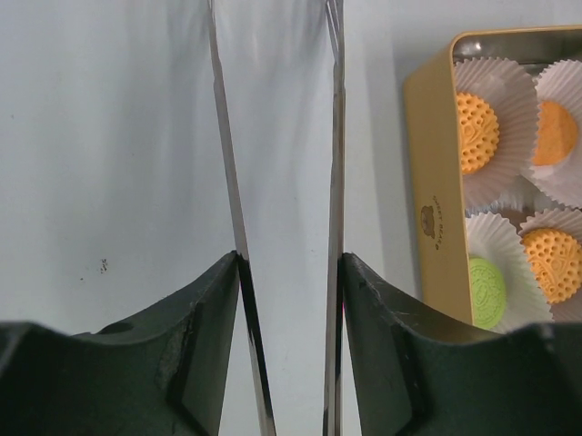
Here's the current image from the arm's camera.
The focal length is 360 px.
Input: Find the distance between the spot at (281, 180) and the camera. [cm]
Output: 21.3
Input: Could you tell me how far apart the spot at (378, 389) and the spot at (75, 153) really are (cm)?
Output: 19.7
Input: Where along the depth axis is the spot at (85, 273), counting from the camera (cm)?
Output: 19.9
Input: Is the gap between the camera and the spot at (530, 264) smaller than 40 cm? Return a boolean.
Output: True
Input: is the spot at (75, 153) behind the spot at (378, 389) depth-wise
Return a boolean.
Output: True
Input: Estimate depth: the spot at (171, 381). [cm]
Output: 6.9
